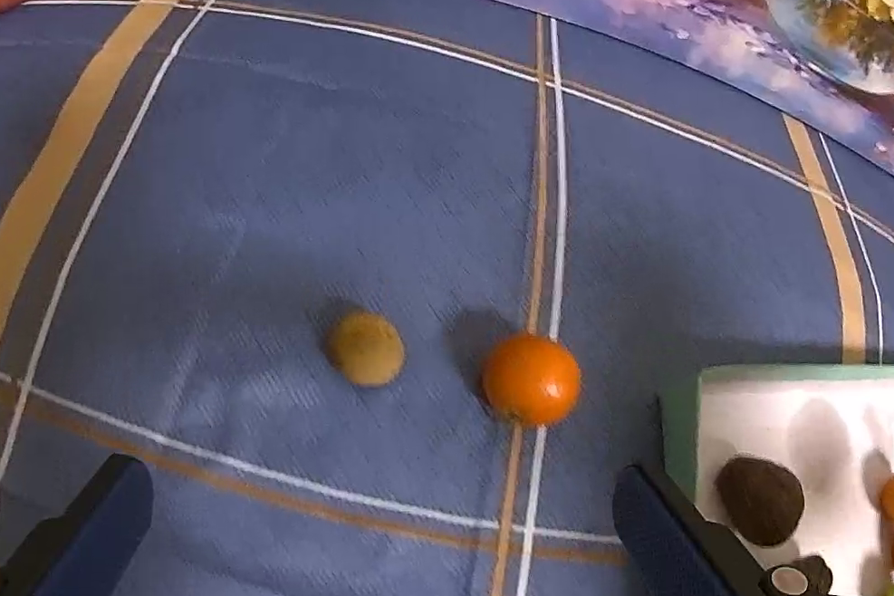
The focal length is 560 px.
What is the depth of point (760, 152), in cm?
28.7
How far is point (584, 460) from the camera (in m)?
0.202
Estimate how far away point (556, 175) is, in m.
0.252
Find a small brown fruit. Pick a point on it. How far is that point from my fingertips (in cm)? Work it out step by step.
Where the fingertips would meet: at (375, 440), depth: about 13.1 cm
Small brown fruit: at (366, 349), depth: about 19.1 cm
Forward = object depth - fingertip depth = 19.1 - 13.1 = 6.0 cm
Right of the fingertips: about -0.3 cm
Down from the fingertips: about -1.6 cm
Total distance = sqrt(forward^2 + right^2 + down^2) = sqrt(6.0^2 + (-0.3)^2 + (-1.6)^2) = 6.2 cm
